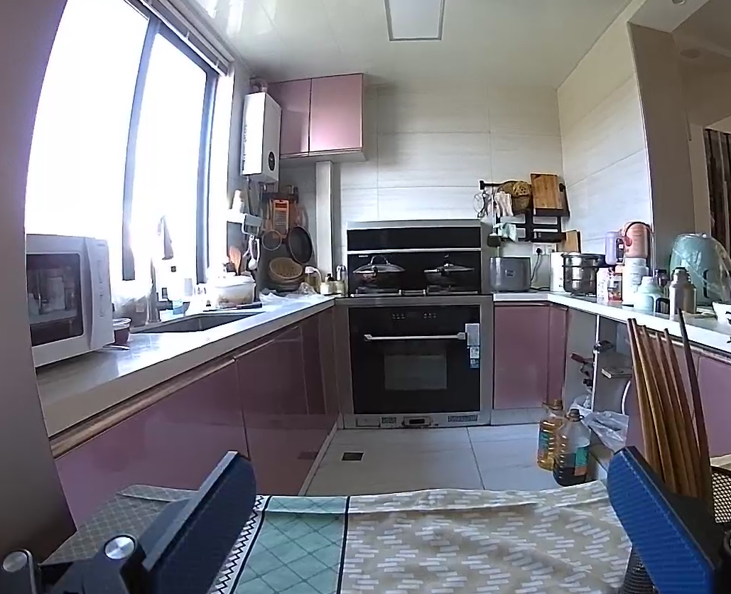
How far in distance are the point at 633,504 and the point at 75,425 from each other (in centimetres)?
68.7

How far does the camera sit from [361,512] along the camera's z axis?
382 millimetres

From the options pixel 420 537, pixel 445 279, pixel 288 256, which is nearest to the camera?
pixel 420 537

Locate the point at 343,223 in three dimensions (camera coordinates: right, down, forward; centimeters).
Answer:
(-16.0, -51.6, 305.5)

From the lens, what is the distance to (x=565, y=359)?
2.136m

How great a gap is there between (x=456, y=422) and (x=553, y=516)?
2.251 meters

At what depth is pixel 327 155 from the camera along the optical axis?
112.67 inches

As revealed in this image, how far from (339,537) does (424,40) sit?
2577 mm

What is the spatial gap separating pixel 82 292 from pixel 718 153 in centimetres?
416.9

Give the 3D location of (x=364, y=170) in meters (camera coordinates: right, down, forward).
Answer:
(-0.021, -0.895, 3.014)

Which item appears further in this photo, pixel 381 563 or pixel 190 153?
pixel 190 153

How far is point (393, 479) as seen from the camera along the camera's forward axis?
1.905 meters

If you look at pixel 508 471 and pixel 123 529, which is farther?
pixel 508 471

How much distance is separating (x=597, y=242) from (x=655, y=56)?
1.170 m

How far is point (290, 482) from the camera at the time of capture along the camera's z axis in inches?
60.46

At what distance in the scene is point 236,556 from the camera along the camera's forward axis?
31.9 centimetres

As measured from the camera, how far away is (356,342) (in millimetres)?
2534

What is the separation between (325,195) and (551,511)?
2846 mm

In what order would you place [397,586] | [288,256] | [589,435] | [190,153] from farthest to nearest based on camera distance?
[288,256]
[190,153]
[589,435]
[397,586]

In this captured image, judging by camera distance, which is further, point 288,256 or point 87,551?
point 288,256

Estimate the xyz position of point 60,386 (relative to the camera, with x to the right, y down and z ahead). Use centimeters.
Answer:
(-50.2, 13.0, 57.2)

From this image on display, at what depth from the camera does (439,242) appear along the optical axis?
2.838 metres

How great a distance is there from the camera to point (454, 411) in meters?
2.499
